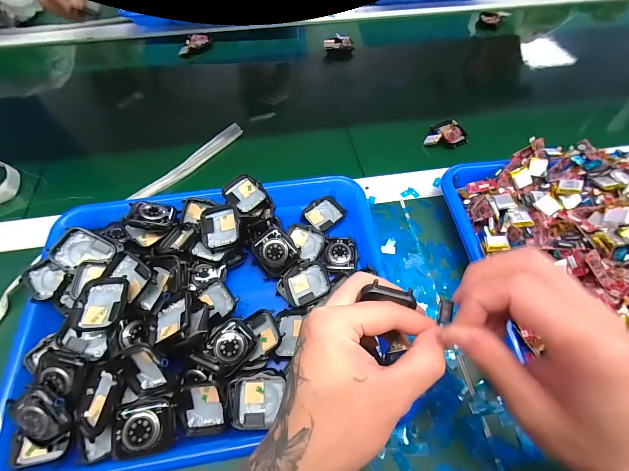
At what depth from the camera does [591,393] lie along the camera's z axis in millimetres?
138

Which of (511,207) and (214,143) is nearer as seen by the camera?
(511,207)

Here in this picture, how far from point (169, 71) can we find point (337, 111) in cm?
103.3

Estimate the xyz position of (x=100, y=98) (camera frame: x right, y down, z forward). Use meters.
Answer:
(-1.190, -0.762, 1.697)

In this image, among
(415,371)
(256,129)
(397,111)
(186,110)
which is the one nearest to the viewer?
(415,371)

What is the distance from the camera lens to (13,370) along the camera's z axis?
247mm

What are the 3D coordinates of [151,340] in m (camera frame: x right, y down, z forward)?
(-0.132, 0.085, 0.246)

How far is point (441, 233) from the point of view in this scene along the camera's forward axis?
353mm

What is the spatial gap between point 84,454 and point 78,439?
13mm

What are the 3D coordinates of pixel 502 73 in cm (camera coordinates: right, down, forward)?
(63.6, -54.6, 103.0)

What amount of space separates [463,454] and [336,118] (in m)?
1.495

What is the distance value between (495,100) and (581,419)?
1.220m

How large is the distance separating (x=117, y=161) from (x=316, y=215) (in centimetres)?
202.1

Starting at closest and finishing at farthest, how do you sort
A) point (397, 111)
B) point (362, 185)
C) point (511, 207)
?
point (511, 207)
point (362, 185)
point (397, 111)

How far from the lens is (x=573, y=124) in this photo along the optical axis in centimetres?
115.8

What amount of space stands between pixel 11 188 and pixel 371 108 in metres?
1.386

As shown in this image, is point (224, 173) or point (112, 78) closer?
point (224, 173)

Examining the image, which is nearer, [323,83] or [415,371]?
[415,371]

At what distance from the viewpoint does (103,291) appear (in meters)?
0.255

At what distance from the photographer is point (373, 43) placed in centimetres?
126.5

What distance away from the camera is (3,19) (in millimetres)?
534

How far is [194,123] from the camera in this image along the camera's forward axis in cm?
196.6

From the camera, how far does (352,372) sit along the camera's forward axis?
0.533ft
